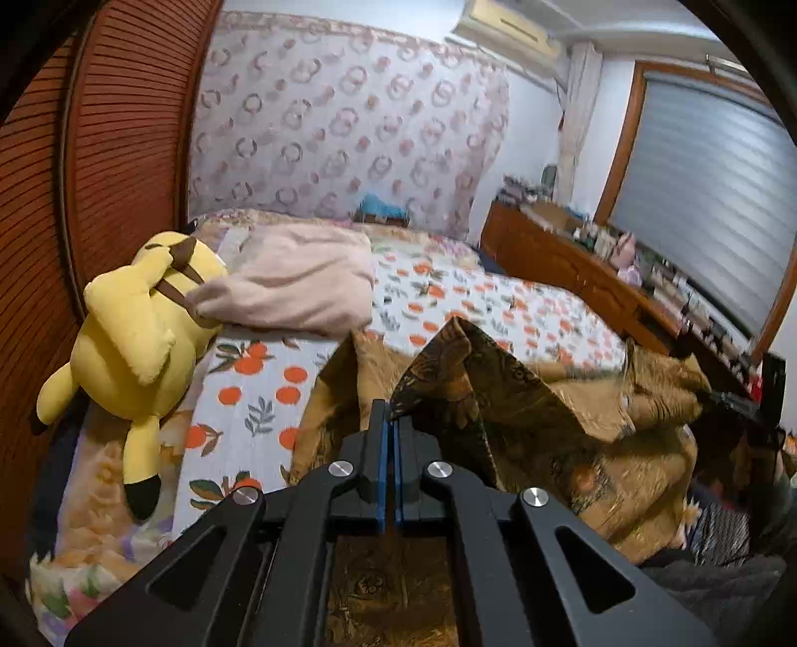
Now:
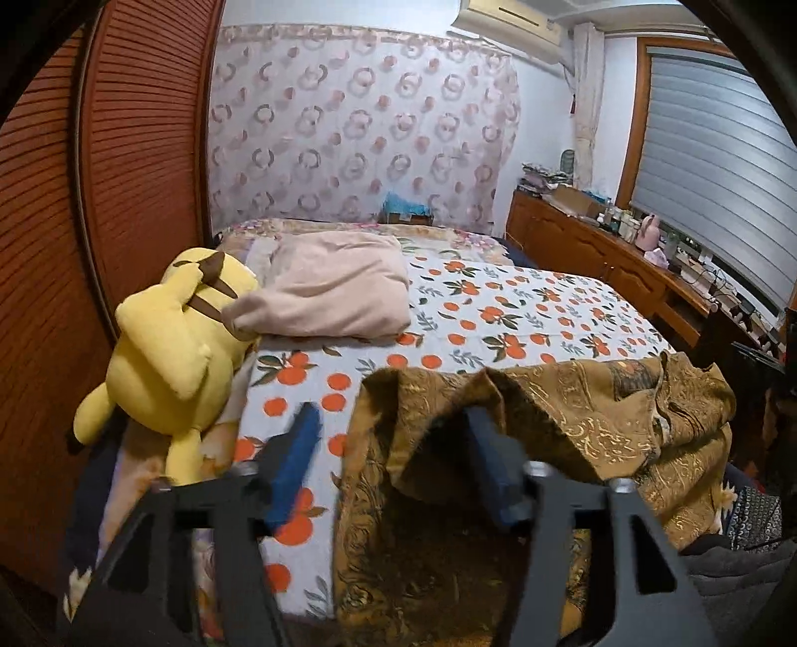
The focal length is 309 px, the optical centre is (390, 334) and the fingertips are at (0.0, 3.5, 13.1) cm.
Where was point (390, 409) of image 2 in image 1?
[347, 398]
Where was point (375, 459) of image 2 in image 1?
[325, 454]
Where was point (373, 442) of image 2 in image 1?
[325, 437]
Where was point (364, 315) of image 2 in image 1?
[325, 310]
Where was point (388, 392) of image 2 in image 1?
[346, 377]
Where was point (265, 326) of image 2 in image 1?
[226, 314]
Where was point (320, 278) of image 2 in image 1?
[285, 270]
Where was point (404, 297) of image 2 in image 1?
[368, 295]
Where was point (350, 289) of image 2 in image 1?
[314, 282]
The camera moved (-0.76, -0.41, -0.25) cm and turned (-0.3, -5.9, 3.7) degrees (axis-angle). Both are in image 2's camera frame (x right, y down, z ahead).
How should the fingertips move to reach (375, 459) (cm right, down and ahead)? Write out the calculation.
In image 1: (325, 454)
Lens distortion: too large to triangulate
Depth: about 19.9 cm
Right of the camera: about -1.0 cm
Down from the camera: about 8.6 cm
Offset = (right, down, depth) - fingertips = (-1.0, 8.6, 19.9) - (0.0, 3.5, 13.1) = (-1.0, 5.1, 6.8) cm
Between the fingers? no
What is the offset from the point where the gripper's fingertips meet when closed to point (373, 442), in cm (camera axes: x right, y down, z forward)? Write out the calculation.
In image 1: (325, 437)
Lens distortion: small
Without the rotation = (325, 437) rotated by (0.3, 5.9, -3.7) degrees = (364, 437)
Disparity in x = 364 - 373 = -9 px, too small to triangulate
Depth: about 20.8 cm
Right of the camera: about -1.2 cm
Down from the camera: about 7.7 cm
Offset = (right, down, depth) - fingertips = (-1.2, 7.7, 20.8) - (0.0, 3.5, 13.1) = (-1.2, 4.2, 7.7) cm
Between the fingers? no
